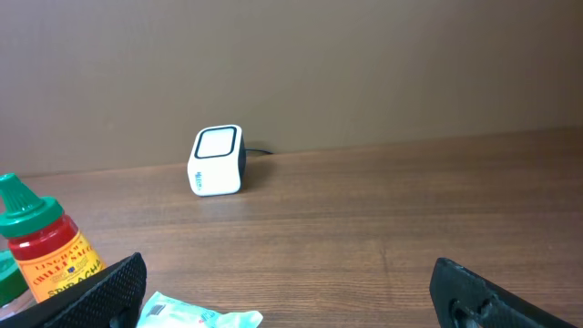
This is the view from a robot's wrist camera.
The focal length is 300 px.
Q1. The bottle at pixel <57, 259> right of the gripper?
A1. no

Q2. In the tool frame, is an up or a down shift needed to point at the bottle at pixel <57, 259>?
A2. down

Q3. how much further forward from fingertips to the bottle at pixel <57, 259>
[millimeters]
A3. 107

